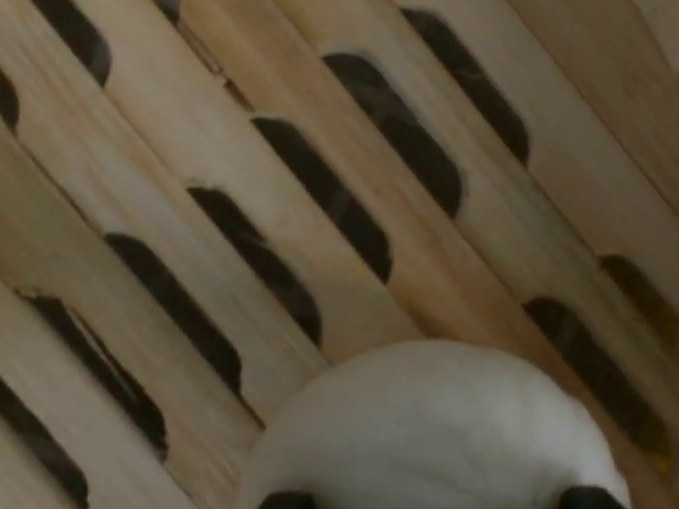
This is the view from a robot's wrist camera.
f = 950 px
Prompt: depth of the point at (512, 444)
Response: Approximately 11.3 cm.

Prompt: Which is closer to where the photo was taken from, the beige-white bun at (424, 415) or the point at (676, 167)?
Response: Going with the beige-white bun at (424, 415).

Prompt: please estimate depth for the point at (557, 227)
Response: It's 14.8 cm away.

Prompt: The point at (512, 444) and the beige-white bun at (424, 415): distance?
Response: Roughly 1.1 cm.

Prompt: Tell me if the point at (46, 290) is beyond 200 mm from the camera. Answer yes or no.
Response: No

